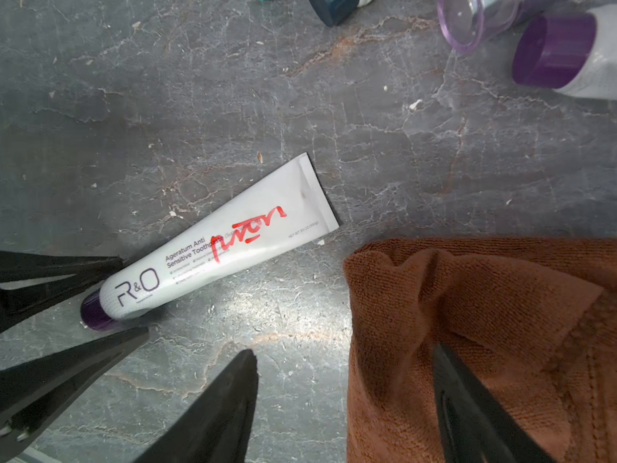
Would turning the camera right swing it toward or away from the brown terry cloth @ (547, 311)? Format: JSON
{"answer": "toward"}
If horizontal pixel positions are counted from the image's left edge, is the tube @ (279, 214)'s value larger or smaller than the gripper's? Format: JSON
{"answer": "smaller"}
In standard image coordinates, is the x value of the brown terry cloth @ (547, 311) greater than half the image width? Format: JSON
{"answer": "yes"}
